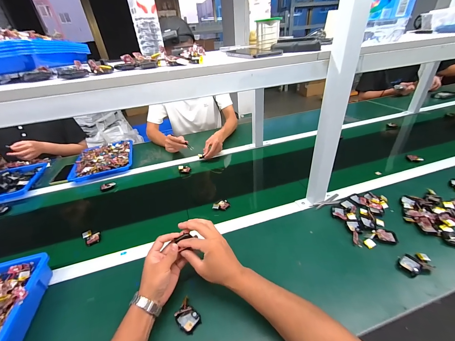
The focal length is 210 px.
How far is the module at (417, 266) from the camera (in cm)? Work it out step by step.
Opposite edges: (397, 266), (434, 266)
Real size ≈ 8.4 cm
Size in the image = 434 − 397 = 37 px
Distance = focal length × real size / size in the image = 210 × 8.4 / 37 = 47.7 cm
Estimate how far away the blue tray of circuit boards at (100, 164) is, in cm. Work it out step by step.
Opposite edges: (68, 175), (132, 160)
Real size ≈ 31.5 cm
Size in the image = √((132 − 68)² + (175 − 160)²) = 66 px
Distance = focal length × real size / size in the image = 210 × 31.5 / 66 = 100.2 cm
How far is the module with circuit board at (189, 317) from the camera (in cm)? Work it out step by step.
Opposite edges: (183, 299), (200, 323)
Real size ≈ 5.8 cm
Size in the image = √((200 − 183)² + (323 − 299)²) = 29 px
Distance = focal length × real size / size in the image = 210 × 5.8 / 29 = 42.0 cm
